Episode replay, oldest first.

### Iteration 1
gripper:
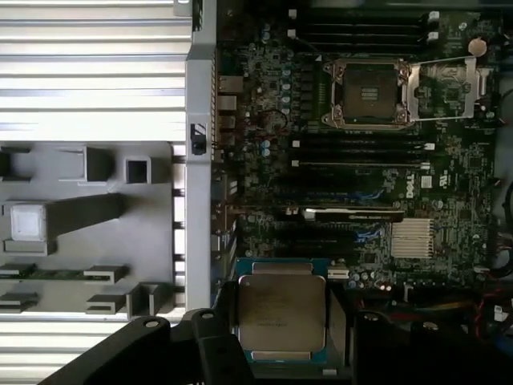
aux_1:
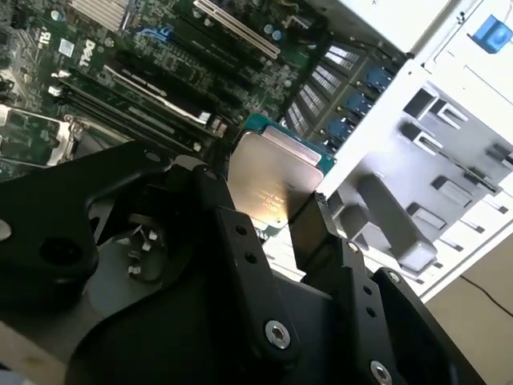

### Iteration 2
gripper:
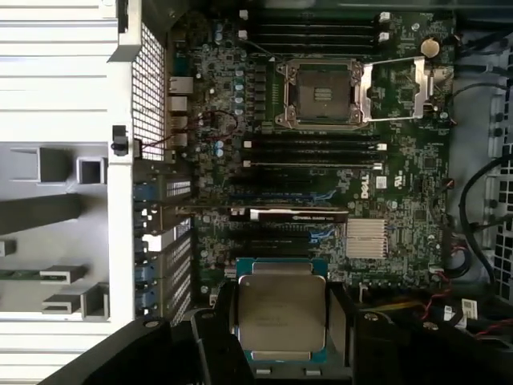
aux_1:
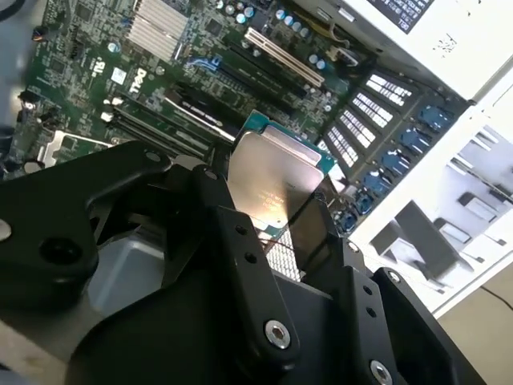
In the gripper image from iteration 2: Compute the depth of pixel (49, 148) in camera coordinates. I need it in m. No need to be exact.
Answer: 0.37 metres
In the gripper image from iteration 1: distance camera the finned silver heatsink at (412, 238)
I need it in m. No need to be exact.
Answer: 0.35 metres
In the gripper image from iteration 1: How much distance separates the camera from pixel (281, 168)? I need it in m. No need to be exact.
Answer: 0.35 metres
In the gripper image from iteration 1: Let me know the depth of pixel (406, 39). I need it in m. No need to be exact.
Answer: 0.34 metres
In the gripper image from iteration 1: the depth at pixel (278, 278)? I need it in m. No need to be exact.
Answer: 0.15 metres
